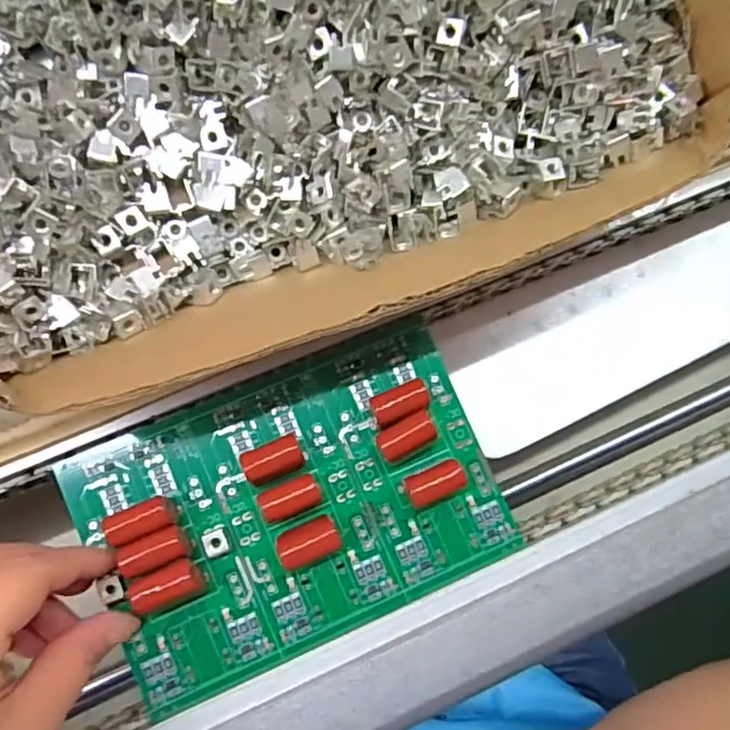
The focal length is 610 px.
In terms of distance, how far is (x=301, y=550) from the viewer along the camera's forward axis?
0.257 meters

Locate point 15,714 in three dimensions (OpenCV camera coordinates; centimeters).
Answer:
(-11.9, 12.1, 20.5)

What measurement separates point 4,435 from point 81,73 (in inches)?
6.18

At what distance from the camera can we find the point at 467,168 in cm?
26.1

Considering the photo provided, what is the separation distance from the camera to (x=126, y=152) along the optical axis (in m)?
0.263

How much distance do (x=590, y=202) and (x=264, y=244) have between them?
142 millimetres

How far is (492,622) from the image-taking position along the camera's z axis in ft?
0.865

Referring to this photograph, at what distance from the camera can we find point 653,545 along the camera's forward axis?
0.275 m

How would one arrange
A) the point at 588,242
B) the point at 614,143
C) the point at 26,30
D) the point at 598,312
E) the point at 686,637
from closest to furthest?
1. the point at 26,30
2. the point at 614,143
3. the point at 588,242
4. the point at 598,312
5. the point at 686,637

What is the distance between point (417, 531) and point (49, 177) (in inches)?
8.60

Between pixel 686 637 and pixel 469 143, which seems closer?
pixel 469 143

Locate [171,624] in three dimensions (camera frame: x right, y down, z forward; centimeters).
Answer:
(-8.6, 11.7, 26.8)

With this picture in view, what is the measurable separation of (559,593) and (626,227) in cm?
19.1

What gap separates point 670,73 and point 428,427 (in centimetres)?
19.3

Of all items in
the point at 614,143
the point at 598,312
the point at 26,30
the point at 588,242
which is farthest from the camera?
the point at 598,312

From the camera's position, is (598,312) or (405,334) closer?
(405,334)

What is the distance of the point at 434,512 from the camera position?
284 millimetres

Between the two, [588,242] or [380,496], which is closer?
[380,496]

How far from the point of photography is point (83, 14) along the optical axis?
0.245m

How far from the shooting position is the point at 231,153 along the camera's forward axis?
27.0 centimetres

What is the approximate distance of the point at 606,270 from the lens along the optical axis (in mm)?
364

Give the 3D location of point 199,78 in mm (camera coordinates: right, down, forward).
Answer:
(-69, -119, 265)

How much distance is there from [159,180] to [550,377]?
0.755 ft
